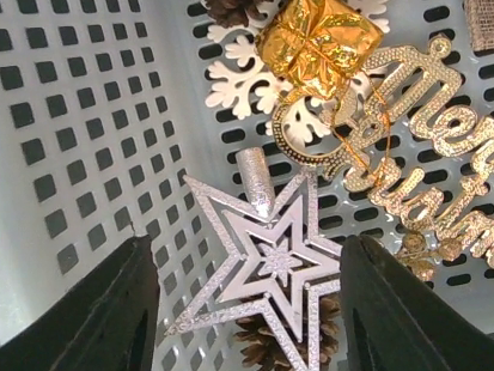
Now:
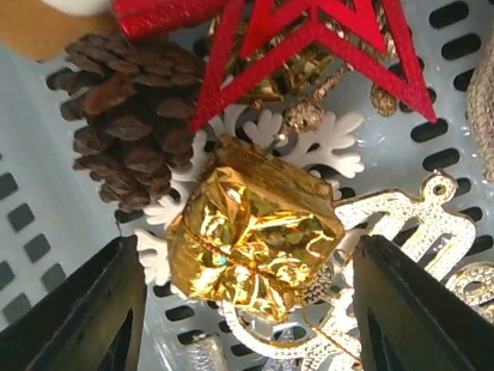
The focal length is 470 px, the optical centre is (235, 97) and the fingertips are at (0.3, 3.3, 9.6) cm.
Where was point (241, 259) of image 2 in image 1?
[312, 46]
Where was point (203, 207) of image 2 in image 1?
[296, 4]
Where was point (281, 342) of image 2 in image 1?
[311, 157]
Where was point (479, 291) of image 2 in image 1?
[458, 126]
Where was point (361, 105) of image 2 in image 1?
out of view
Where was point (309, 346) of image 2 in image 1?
[332, 160]
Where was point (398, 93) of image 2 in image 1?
out of view
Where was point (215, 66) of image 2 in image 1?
out of view
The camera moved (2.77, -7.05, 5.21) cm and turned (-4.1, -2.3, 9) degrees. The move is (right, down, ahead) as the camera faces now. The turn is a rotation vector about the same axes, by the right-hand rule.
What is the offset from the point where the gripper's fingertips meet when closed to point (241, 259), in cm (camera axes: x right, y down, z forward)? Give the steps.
Same point in image 1: (312, 46)
Lens distortion: small
Corrected for the turn = (312, 46) rotated by (4.1, 2.3, -9) degrees = (321, -2)
Disparity in y = -2 - 259 = -261 px
Pixels from centre = -2 - 97 = -99 px
Depth = (focal length * move down - pixels from centre * move ahead) / disparity = (470 * (-7.05) - (-99) * 5.21) / (-261) = (-3313.5 - (-515.79)) / (-261) = -2797.71 / (-261) = 10.7 cm
Right of the camera = (x - centre x) * depth / focal length = (241 - 235) * 10.7 / 470 = 0.1 cm
Down from the camera = (y - centre y) * depth / focal length = (259 - 97) * 10.7 / 470 = 3.7 cm
Offset = (right, down, depth) - fingertips = (0.1, 3.7, 10.7) - (0.3, 3.3, 9.6) = (-0.2, 0.4, 1.1) cm
Would the fingertips close on that exact spot? maybe
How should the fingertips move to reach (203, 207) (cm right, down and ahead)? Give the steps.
Same point in image 1: (296, 4)
Lens distortion: small
Corrected for the turn = (296, 4) rotated by (4.1, 2.3, -9) degrees = (298, -42)
Disparity in y = -42 - 207 = -249 px
Pixels from centre = -42 - 97 = -139 px
Depth = (focal length * move down - pixels from centre * move ahead) / disparity = (470 * (-7.05) - (-139) * 5.21) / (-249) = (-3313.5 - (-724.19)) / (-249) = -2589.31 / (-249) = 10.4 cm
Right of the camera = (x - centre x) * depth / focal length = (203 - 235) * 10.4 / 470 = -0.7 cm
Down from the camera = (y - centre y) * depth / focal length = (207 - 97) * 10.4 / 470 = 2.4 cm
Offset = (right, down, depth) - fingertips = (-0.7, 2.4, 10.4) - (0.3, 3.3, 9.6) = (-1.0, -0.9, 0.8) cm
Would the fingertips close on that exact spot? maybe
